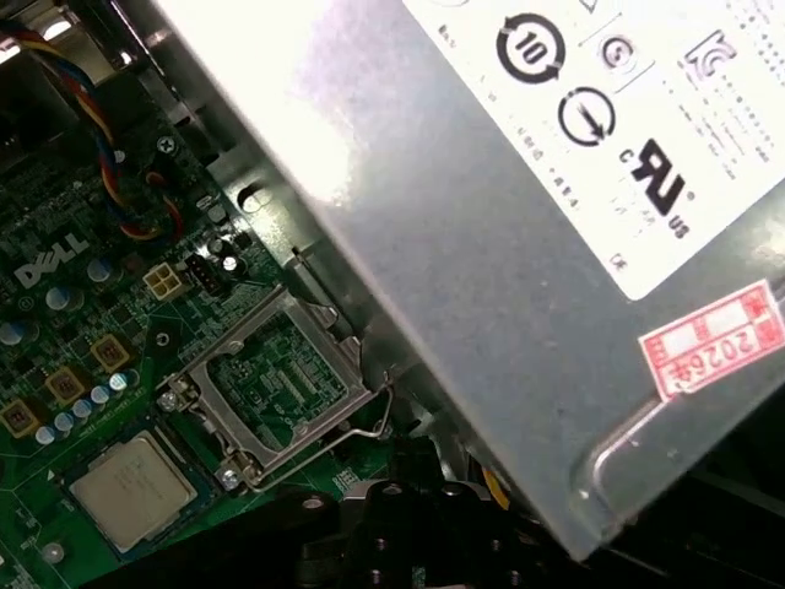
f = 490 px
Q1. please estimate depth for the cpu at (129,492)
A1. 16.9 cm

Q2. Jaw opening for the cpu at (129,492)?
A2. 3.3 cm

Q3. The grey power supply box at (515,221) is how far from the camera?
A3. 4.5 cm

